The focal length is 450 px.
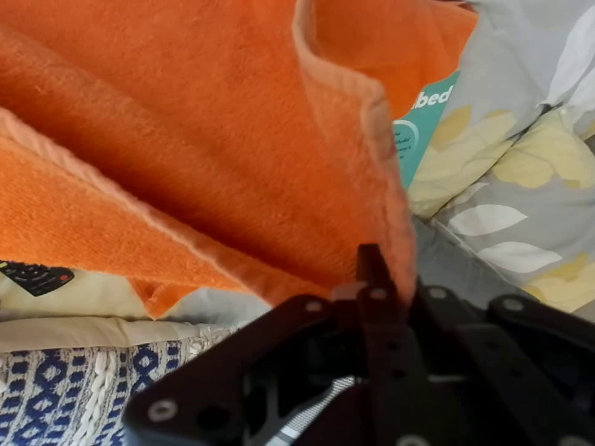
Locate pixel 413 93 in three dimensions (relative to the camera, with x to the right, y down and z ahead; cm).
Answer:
(13.8, -15.4, 54.4)

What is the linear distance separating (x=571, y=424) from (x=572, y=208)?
2.784 feet

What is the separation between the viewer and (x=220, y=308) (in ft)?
2.507

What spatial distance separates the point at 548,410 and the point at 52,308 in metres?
0.616

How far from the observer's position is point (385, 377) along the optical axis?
0.087m

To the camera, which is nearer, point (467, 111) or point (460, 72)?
point (460, 72)

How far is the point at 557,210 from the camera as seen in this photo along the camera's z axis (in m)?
0.799

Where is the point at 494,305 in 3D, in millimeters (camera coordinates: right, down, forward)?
(52, 22, 121)

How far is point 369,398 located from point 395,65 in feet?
1.527

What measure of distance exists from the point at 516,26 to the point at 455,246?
1.215ft

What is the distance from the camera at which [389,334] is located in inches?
3.95

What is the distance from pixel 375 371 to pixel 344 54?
0.408m

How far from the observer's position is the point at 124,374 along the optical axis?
2.056 ft

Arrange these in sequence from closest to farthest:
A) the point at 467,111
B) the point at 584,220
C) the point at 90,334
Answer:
the point at 90,334 < the point at 467,111 < the point at 584,220

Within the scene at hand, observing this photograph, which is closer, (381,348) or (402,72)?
(381,348)

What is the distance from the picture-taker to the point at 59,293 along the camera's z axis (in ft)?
1.838

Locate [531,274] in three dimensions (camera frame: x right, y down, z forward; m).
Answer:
(0.425, 0.093, 0.829)

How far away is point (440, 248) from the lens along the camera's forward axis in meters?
0.779

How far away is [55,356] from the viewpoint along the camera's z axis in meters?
0.565

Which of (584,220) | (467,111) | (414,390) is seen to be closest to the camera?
(414,390)

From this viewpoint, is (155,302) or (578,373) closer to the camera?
(578,373)

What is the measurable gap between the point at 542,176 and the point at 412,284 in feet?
2.544

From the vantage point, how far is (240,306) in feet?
2.591
